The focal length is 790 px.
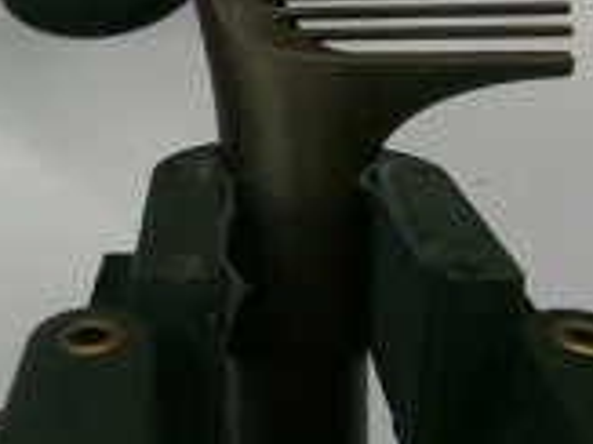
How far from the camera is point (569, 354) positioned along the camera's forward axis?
0.065m

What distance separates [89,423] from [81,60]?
0.240 meters

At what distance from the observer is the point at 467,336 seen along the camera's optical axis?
0.070 m

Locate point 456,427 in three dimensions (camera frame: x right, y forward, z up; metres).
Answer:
(0.014, 0.074, -0.018)

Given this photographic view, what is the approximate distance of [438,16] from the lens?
0.278 feet

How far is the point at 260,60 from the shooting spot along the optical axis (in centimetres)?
8.1

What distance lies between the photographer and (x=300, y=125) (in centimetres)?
8.2

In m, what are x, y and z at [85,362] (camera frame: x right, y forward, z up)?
(-0.016, 0.060, -0.011)

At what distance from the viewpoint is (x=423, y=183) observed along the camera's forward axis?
8.5cm

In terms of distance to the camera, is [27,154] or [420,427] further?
[27,154]

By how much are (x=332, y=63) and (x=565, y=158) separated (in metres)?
0.188

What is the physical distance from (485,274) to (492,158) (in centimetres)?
19.0

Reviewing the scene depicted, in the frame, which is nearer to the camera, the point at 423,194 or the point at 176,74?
the point at 423,194

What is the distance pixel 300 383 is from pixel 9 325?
152 mm

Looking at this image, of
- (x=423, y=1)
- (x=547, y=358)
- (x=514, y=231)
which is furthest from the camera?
(x=514, y=231)

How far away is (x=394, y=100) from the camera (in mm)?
85

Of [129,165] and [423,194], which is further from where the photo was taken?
[129,165]

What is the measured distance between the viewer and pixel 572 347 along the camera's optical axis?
0.066 m

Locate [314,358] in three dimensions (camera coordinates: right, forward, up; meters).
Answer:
(0.002, 0.086, -0.014)

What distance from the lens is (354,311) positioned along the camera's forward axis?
3.38 inches

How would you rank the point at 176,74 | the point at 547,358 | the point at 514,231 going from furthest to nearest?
the point at 176,74 > the point at 514,231 > the point at 547,358

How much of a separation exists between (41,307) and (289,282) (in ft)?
0.501
